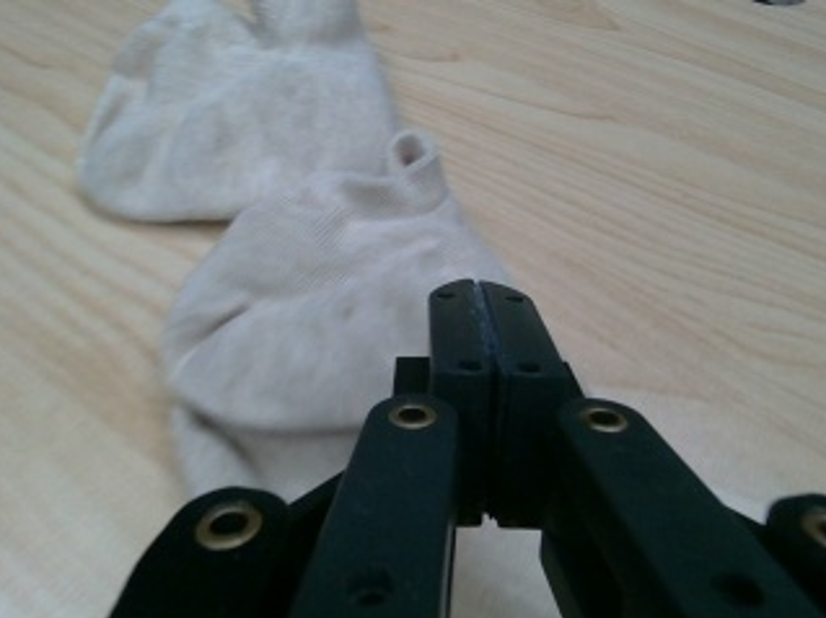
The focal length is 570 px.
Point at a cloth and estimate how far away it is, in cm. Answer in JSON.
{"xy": [244, 104], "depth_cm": 16.7}
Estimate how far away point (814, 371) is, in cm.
15.6
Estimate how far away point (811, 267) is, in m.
0.177
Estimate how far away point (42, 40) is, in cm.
21.0
